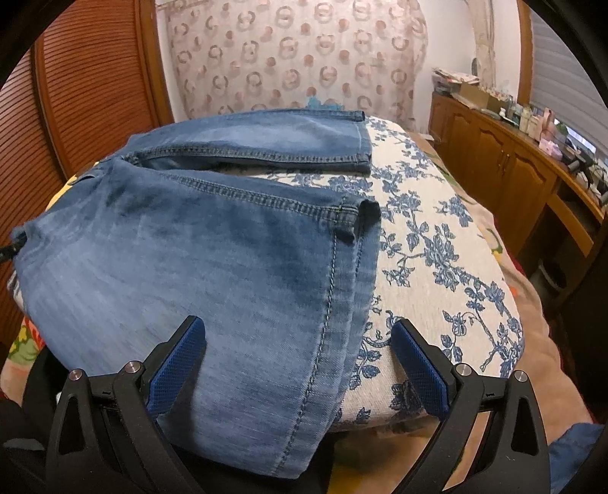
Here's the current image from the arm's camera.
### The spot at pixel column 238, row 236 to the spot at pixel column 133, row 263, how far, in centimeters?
9.0

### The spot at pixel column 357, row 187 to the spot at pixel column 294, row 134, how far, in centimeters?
16.9

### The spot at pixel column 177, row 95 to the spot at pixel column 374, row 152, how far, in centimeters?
236.1

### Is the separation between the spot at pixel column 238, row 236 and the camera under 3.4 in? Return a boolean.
False

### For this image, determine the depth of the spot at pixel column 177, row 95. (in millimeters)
1684

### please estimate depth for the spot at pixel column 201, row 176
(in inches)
7.8

